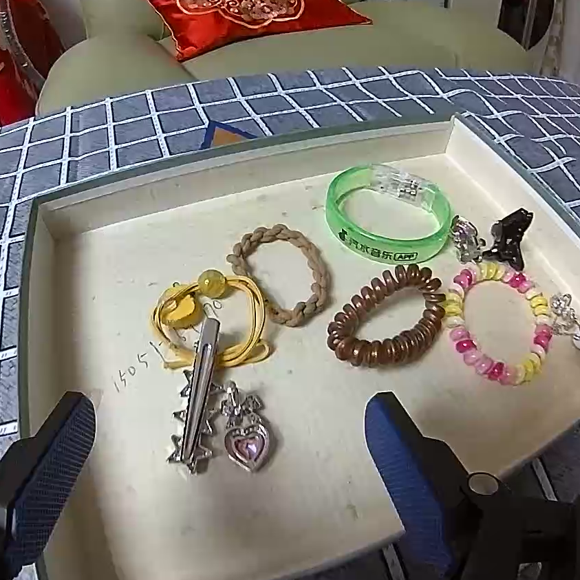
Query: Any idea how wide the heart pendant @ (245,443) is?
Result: 1.7 cm.
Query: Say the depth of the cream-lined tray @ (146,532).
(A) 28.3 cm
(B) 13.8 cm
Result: B
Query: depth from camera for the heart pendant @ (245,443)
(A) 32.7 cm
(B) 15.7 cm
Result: B
